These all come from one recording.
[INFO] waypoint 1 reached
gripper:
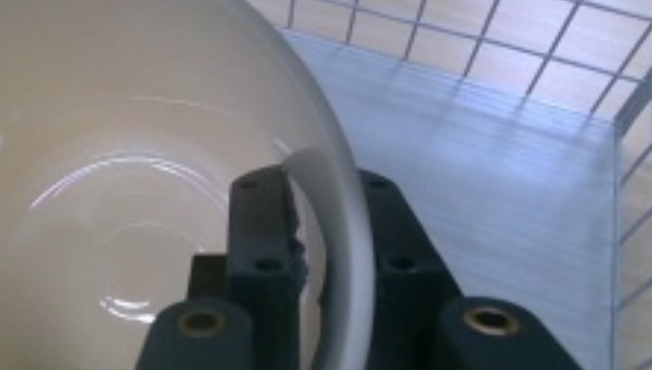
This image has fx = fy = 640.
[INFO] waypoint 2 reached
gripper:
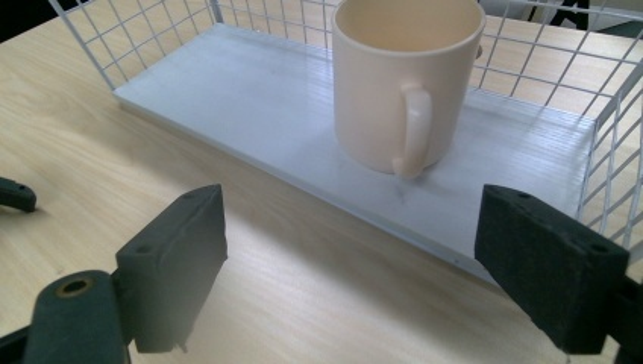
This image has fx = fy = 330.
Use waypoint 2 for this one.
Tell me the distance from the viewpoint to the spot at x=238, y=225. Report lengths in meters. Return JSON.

{"estimate_m": 0.230}

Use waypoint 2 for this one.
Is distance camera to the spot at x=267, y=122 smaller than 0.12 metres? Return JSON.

{"estimate": false}

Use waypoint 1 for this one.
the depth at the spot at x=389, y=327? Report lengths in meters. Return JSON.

{"estimate_m": 0.079}

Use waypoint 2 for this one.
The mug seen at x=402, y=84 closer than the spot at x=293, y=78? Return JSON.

{"estimate": true}

